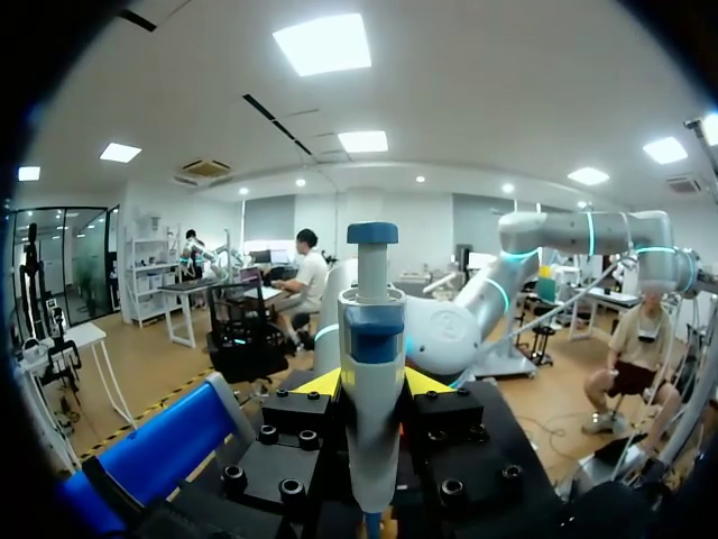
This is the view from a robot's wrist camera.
1. The point at (405, 256) — depth, in feet? Digits only.
17
2. How much more remote from the camera is the point at (405, 276) than the point at (522, 264), in feet? Digits only.
11
3. Tell me if the point at (338, 180) is beyond 32 feet from the camera.
Nope.
4. the depth at the point at (340, 137), in feet? Digits only.
8
5. camera to the point at (264, 110) distance pls
In feet, please. Digits only.
6
6. From the camera's point of view, is the point at (252, 338) more than 7 feet away?
Nope.
